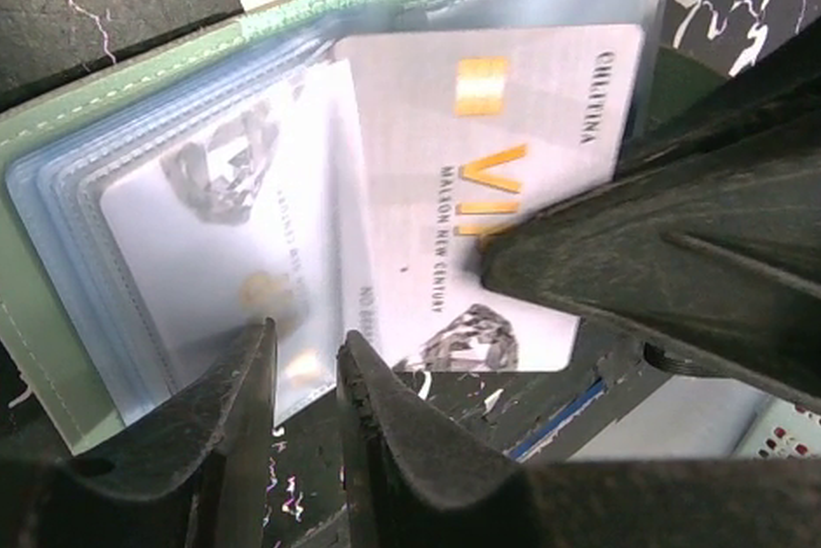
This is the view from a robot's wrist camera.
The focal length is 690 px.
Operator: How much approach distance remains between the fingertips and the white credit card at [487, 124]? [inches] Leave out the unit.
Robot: 0.8
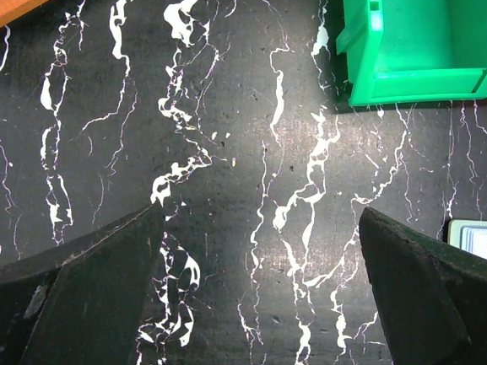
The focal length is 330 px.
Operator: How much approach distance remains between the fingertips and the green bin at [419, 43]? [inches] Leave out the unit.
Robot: 8.0
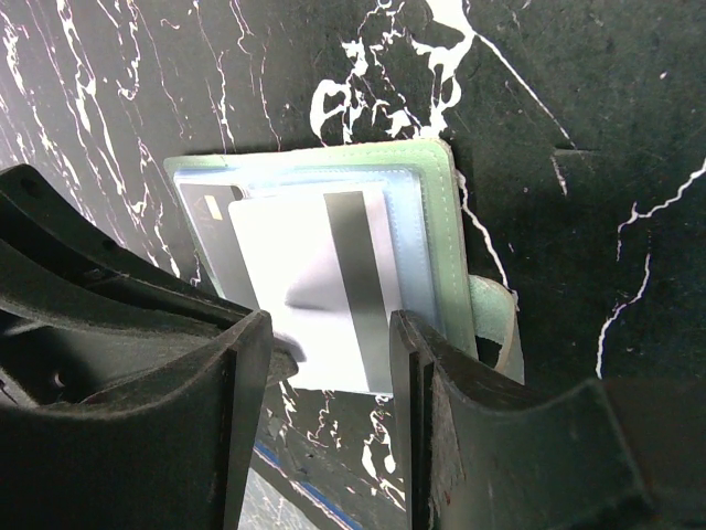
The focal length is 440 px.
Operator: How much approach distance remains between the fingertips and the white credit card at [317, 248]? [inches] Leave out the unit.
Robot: 0.8
